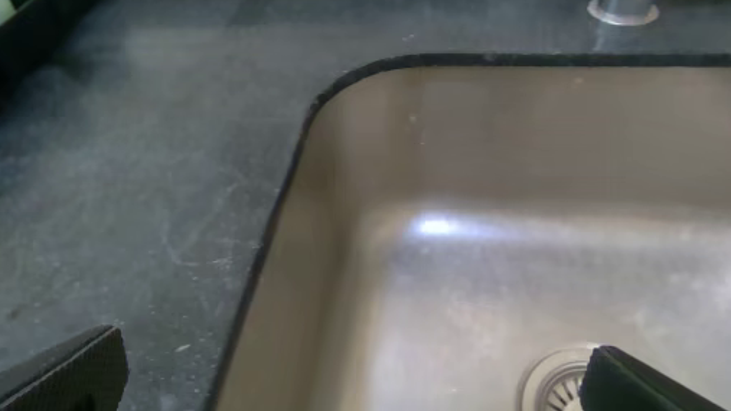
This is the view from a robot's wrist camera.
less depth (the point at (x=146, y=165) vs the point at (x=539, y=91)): The point at (x=146, y=165)
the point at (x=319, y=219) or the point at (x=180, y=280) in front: The point at (x=180, y=280)
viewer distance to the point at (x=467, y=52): 13.6 inches
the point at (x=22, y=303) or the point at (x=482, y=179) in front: The point at (x=22, y=303)
